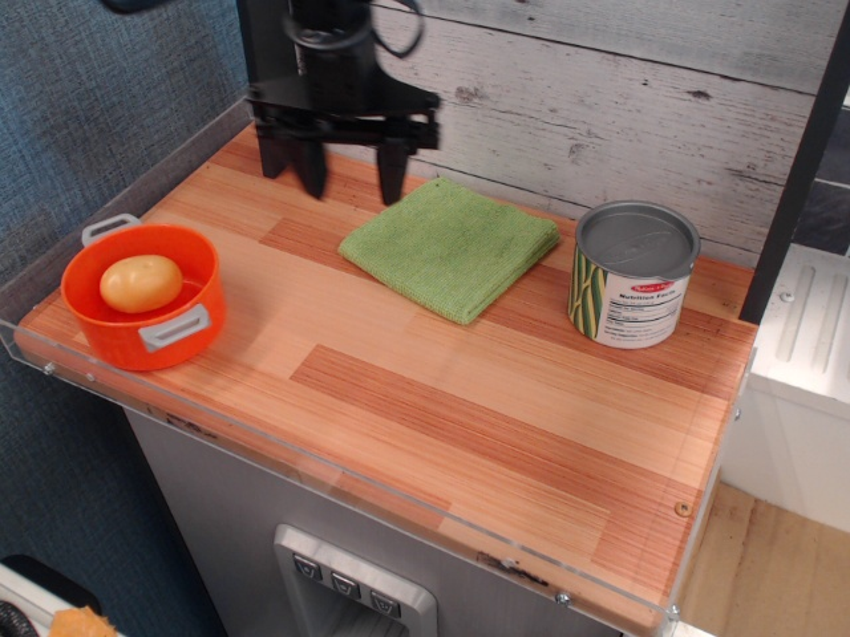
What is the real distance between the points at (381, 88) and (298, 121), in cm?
4.9
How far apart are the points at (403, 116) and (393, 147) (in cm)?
1.7
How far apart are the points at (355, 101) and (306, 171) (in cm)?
5.9
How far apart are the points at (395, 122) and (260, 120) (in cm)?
7.5
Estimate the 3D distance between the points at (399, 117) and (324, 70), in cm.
4.9
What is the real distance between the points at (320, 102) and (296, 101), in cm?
1.6
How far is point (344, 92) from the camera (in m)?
0.404
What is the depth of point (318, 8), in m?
0.367
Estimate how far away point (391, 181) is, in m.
0.448
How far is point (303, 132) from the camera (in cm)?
43.3
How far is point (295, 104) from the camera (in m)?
0.419
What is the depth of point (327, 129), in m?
0.434
